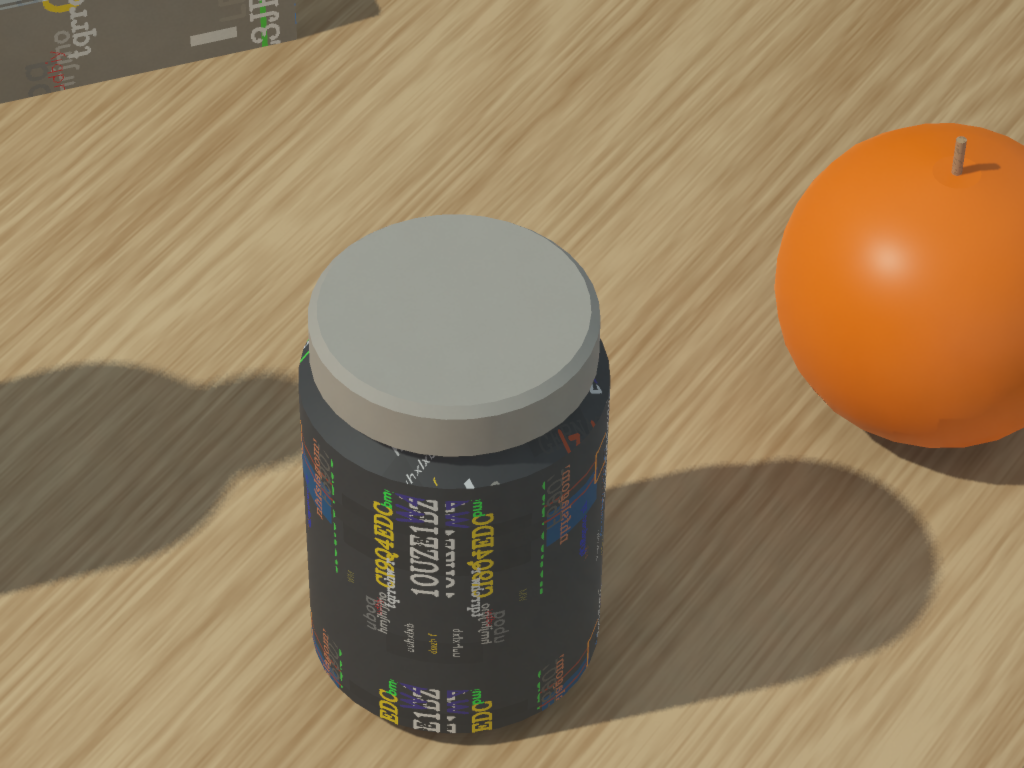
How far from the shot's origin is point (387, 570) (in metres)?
0.69

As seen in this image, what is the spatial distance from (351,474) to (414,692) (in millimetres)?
66

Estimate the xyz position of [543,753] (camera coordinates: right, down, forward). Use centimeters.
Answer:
(0.7, 8.4, 72.8)

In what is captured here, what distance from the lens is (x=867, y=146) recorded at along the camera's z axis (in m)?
0.77

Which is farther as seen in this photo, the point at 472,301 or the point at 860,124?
the point at 860,124

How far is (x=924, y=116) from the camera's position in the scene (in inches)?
34.78

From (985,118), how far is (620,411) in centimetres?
15.3

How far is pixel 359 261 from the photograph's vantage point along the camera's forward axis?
2.244 ft

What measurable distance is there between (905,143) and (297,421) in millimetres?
166

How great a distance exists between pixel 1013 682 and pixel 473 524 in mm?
148

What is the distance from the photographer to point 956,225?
0.75m

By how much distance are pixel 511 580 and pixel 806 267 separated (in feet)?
0.40

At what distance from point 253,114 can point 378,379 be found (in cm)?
23.8

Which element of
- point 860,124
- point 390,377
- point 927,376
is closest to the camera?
point 390,377

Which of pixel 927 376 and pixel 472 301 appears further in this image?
pixel 927 376

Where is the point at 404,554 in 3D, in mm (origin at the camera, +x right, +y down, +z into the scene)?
(-23, 36, 683)

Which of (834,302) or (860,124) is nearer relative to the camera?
(834,302)

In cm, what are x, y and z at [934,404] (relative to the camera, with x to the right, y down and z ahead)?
(10.0, 0.5, 75.5)

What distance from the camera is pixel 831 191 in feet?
2.51

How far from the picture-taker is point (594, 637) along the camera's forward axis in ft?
2.42

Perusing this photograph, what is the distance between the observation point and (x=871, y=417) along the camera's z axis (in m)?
0.77

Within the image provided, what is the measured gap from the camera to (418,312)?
67.3cm

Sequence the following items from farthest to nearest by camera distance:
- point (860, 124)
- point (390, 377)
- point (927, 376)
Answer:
1. point (860, 124)
2. point (927, 376)
3. point (390, 377)
